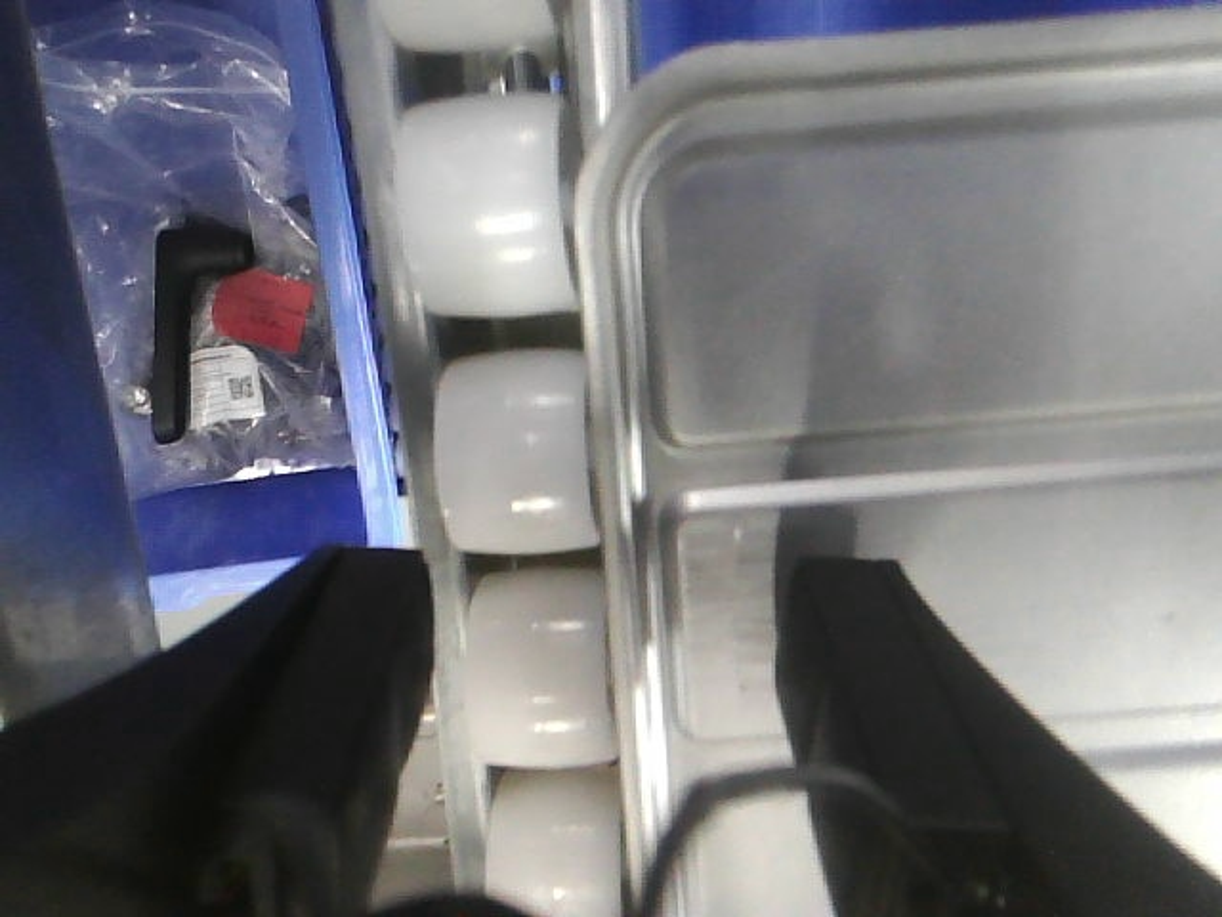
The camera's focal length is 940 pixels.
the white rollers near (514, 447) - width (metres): 0.021
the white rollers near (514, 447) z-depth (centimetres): 12.3
